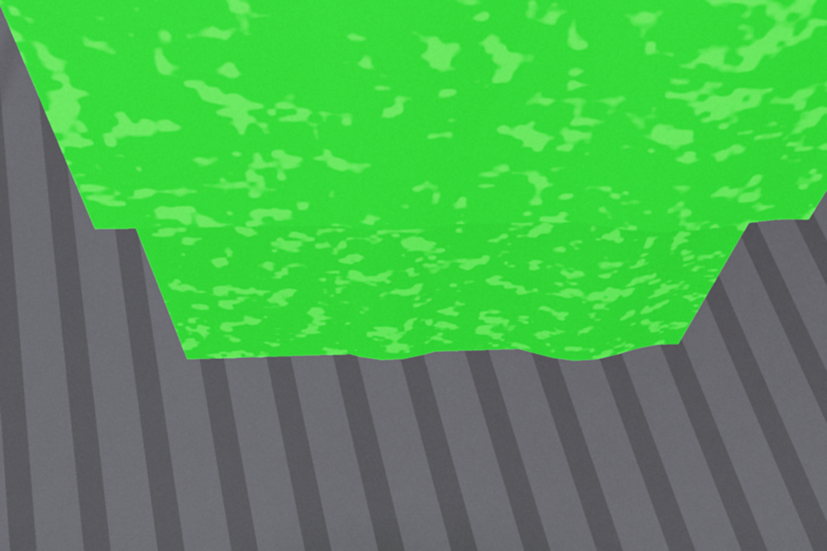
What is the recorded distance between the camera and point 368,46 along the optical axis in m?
0.194

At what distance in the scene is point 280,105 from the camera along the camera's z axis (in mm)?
210

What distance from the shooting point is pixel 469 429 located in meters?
0.521

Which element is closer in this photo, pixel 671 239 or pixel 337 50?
pixel 337 50

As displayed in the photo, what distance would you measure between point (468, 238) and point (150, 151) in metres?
0.101

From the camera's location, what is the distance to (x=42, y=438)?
51.4cm

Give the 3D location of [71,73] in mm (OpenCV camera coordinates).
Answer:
(-63, -37, 200)

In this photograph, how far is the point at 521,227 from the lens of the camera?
0.289 meters

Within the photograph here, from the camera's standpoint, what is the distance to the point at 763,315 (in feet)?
1.818

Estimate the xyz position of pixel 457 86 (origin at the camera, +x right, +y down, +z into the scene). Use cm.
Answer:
(0.8, -3.6, 20.5)

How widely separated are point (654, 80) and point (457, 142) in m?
0.041

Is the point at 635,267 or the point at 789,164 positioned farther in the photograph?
the point at 635,267

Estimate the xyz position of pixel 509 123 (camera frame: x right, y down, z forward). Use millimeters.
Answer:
(19, -30, 216)

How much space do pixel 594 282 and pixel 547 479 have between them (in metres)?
0.219

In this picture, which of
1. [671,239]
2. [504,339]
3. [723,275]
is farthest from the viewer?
[723,275]

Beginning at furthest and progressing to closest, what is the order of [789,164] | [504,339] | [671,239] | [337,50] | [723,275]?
[723,275] > [504,339] > [671,239] > [789,164] > [337,50]

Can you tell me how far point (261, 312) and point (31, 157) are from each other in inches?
12.61

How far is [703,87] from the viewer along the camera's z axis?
0.671 ft

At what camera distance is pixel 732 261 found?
569 millimetres

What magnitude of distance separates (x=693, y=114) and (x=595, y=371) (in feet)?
1.105

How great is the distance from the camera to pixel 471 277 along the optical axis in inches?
12.33

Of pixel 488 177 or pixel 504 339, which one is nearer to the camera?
pixel 488 177
